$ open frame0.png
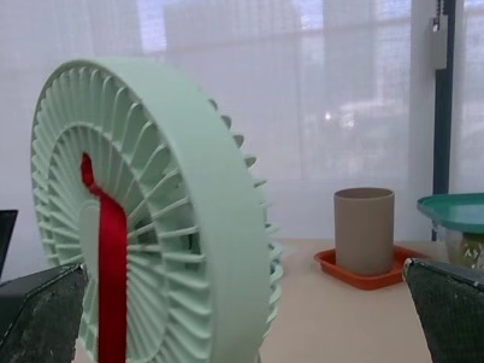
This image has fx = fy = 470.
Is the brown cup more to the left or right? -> Right
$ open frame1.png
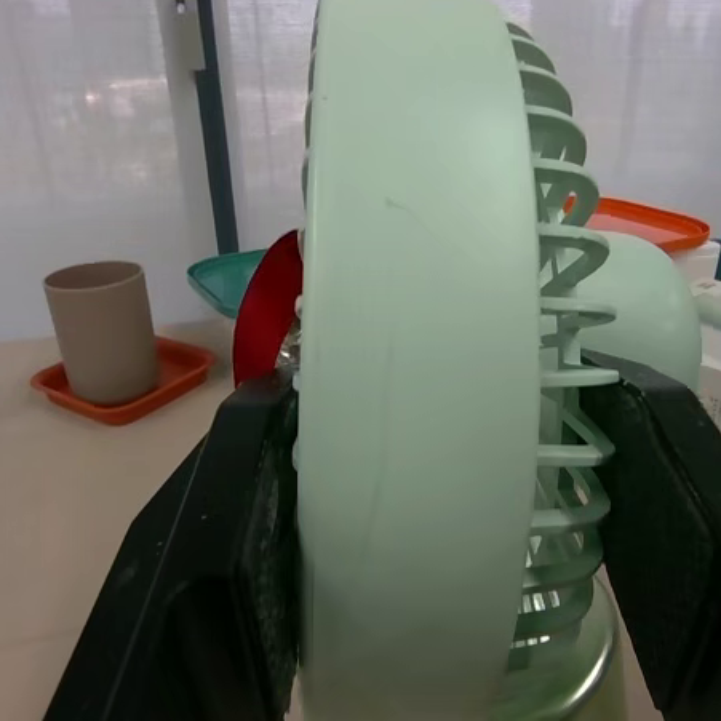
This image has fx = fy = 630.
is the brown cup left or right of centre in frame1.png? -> Left
